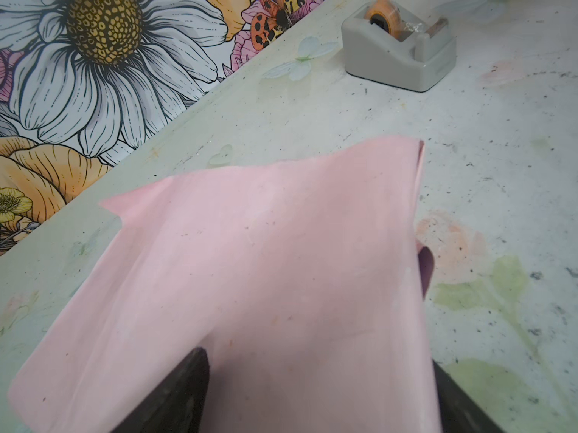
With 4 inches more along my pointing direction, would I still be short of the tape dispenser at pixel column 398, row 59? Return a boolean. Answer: true
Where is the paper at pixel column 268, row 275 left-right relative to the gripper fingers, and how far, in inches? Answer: left: 0.6 inches
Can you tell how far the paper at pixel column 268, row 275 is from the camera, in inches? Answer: about 4.2 inches
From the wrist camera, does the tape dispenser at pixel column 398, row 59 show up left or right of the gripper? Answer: right
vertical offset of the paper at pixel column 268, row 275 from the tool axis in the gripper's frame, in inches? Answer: up: 0.8 inches
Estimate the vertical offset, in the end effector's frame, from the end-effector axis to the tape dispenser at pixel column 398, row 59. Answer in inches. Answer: up: 4.2 inches
